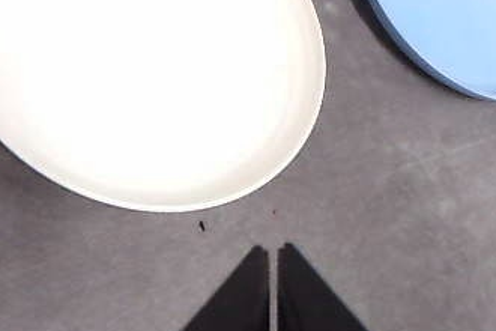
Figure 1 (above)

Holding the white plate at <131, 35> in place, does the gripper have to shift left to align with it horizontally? Yep
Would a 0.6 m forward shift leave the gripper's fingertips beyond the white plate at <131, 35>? Yep
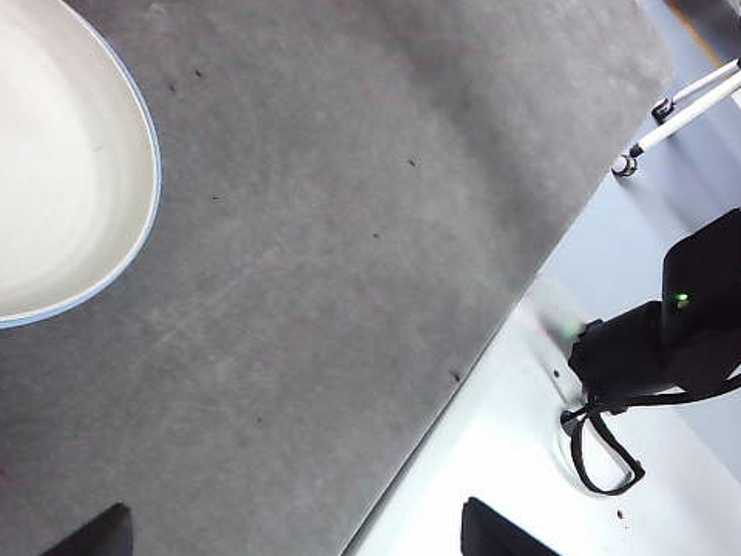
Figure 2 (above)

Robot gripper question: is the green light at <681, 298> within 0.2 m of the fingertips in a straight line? Nope
